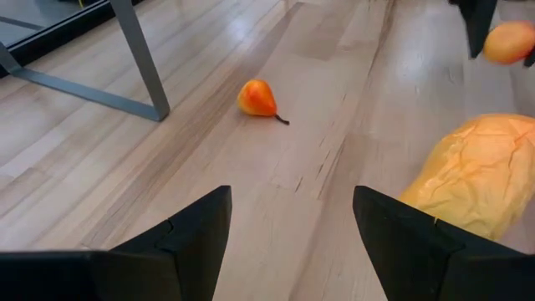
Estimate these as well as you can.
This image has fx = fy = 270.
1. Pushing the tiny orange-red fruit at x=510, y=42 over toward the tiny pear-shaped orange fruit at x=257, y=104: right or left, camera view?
left
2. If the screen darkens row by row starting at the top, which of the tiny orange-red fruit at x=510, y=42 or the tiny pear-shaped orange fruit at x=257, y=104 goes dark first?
the tiny orange-red fruit
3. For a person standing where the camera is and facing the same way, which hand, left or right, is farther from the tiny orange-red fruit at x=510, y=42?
left
